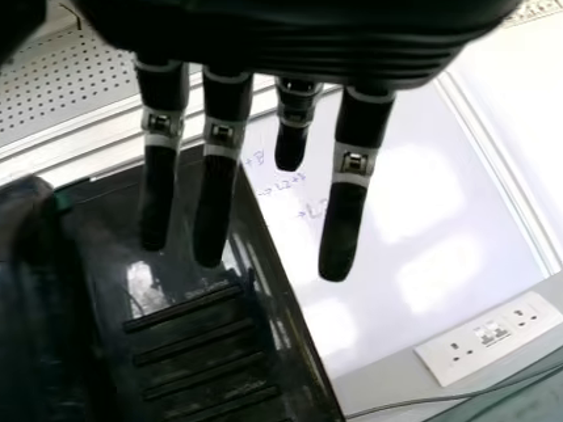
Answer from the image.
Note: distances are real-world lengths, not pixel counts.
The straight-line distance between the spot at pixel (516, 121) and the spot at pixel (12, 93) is 961 millimeters.
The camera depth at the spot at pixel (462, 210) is 706 millimeters.
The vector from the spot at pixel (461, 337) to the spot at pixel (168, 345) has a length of 505 millimeters.
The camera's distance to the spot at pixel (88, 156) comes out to 806 millimeters.
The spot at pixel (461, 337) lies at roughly 635 millimeters from the camera.
